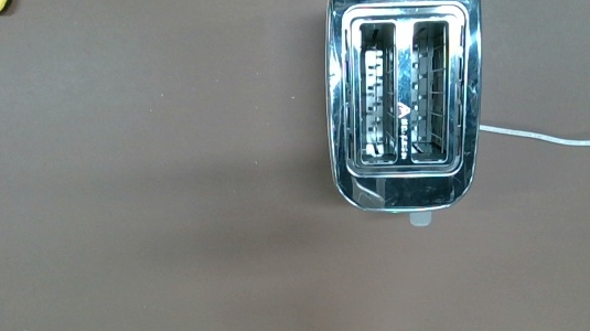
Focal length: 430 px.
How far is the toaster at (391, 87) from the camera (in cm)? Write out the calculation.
True size: about 15.4 cm
Endpoints: (326, 87), (480, 87)
Size in the image = 480 - 326 = 154 px
Distance = focal length * true size / size in the image = 430 * 15.4 / 154 = 43.0 cm
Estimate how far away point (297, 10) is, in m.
0.581
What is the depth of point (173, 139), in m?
0.624
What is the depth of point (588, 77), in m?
0.585
